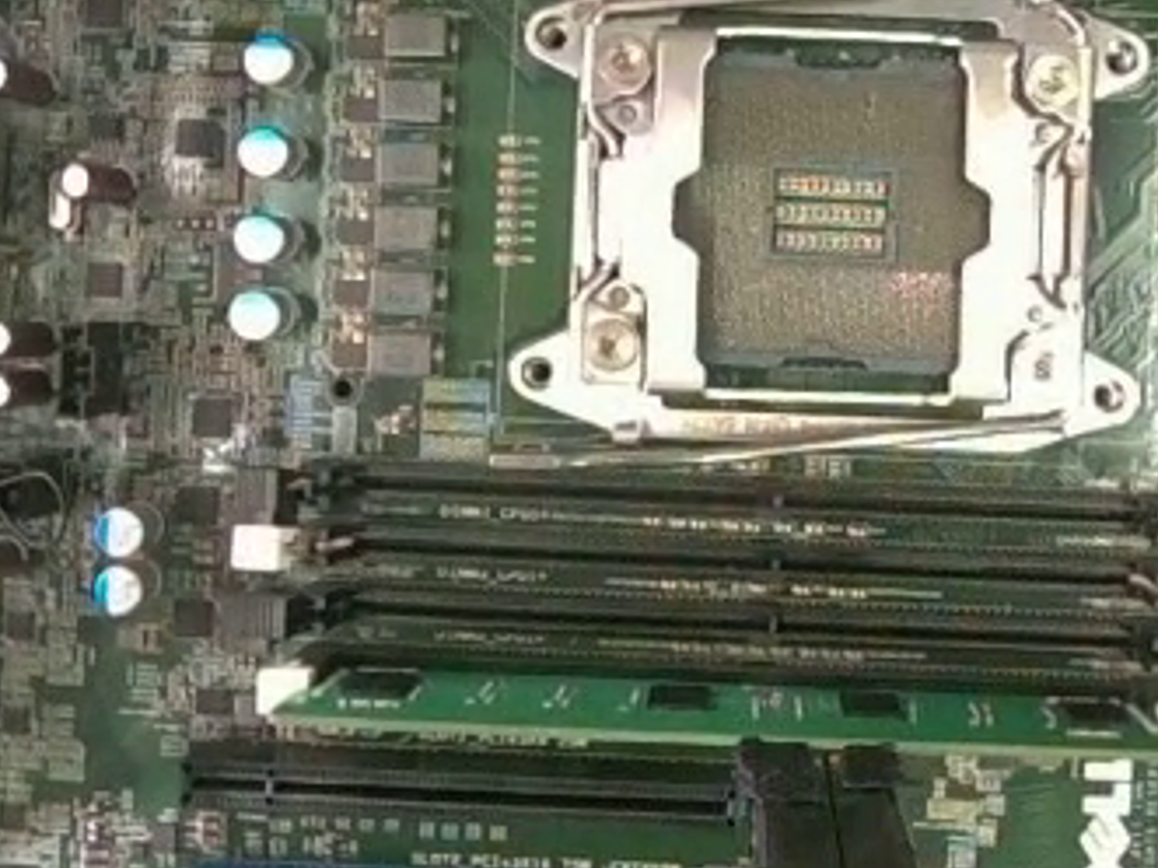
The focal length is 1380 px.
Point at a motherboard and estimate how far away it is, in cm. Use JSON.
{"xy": [725, 211], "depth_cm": 22.5}
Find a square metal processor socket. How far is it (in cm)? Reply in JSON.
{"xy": [834, 176], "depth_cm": 22.6}
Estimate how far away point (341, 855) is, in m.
0.227
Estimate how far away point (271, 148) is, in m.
0.222
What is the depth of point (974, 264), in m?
0.225
